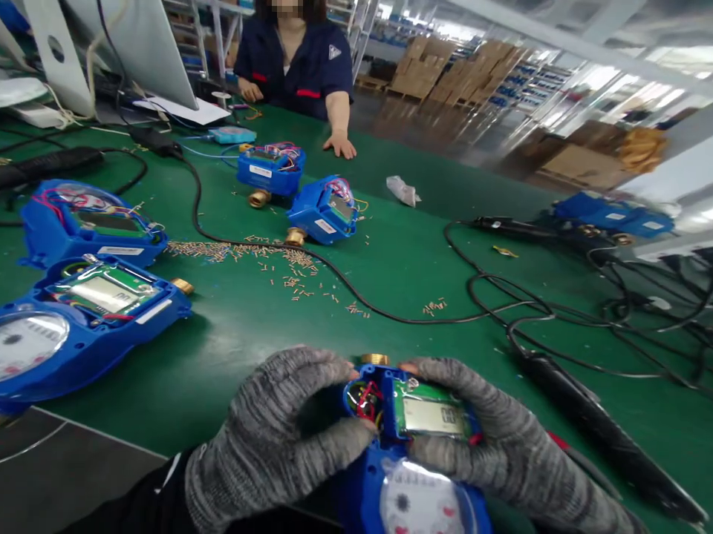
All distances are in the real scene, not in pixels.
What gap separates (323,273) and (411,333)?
176 mm

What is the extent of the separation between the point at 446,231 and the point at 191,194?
0.568 meters

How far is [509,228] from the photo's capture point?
63.5 cm

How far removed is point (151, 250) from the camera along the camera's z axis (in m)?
0.253

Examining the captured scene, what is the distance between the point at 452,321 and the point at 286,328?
0.859 ft

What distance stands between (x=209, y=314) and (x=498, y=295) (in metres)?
0.488

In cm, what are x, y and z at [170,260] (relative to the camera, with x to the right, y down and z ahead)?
(-28.4, -1.4, 30.5)

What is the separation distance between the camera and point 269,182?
1.297 feet

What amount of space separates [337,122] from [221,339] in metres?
0.936

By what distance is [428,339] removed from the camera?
35.6cm

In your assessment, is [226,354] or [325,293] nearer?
[226,354]

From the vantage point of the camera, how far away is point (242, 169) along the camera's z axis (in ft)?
1.246

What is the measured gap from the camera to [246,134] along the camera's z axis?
1.979ft

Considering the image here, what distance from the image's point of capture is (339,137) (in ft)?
2.468

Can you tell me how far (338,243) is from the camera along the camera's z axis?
0.436 m

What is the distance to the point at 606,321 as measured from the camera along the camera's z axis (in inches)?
21.06

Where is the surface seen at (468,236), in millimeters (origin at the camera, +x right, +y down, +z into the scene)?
(258, -97, 606)

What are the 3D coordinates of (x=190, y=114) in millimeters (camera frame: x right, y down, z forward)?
(-455, -553, 554)

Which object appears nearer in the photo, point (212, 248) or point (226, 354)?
point (226, 354)

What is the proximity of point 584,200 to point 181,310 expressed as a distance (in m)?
1.049
